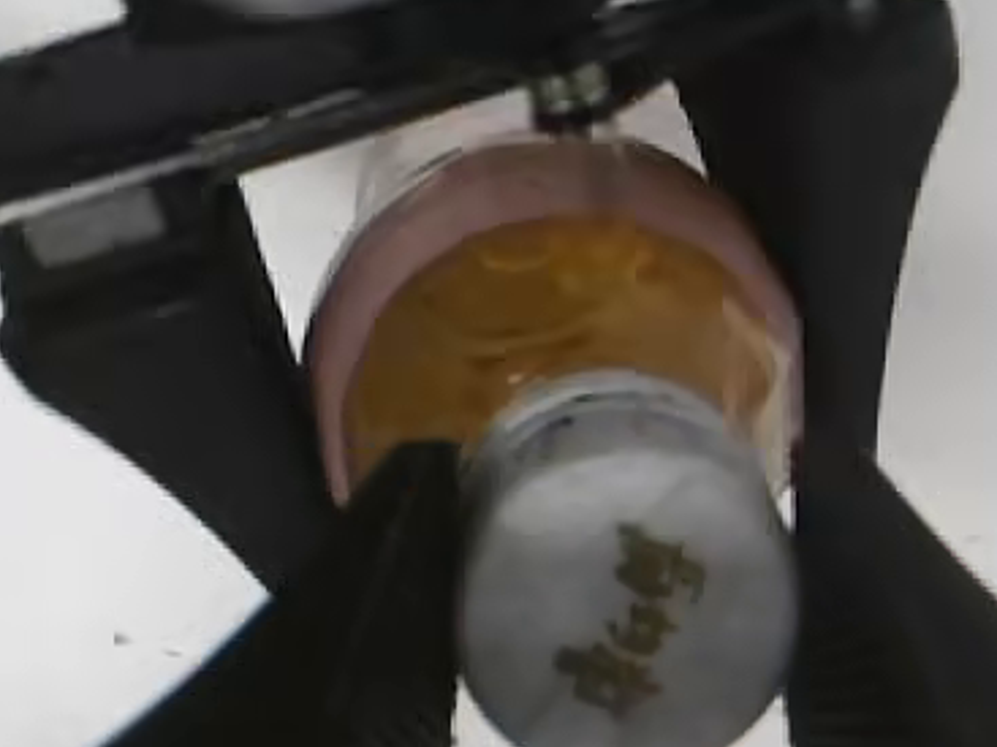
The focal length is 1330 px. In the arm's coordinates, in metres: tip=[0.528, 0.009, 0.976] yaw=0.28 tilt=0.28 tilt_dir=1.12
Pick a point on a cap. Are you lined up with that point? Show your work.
Cap: at (628, 609)
Spot straight below the gripper: (630, 547)
Gap right in the image ≈ -0.003 m
Gap up in the image ≈ 0.003 m
Image right, in the arm's axes = (cos(yaw), sin(yaw)) = (cos(0.28), sin(0.28)) = (0.961, 0.276)
Image up, in the arm's axes = (-sin(yaw), cos(yaw)) = (-0.276, 0.961)
Move = gap right * image right + gap up * image up = -0.003 * (0.961, 0.276) + 0.003 * (-0.276, 0.961) = (-0.004, 0.002) m
Target = tip + move = (0.528, 0.009) + (-0.004, 0.002) = (0.524, 0.011) m
Distance to move = sqrt((-0.004)^2 + 0.002^2) = 0.004 m
Lined up (within 0.02 m)? 0.004 < 0.02, so yes
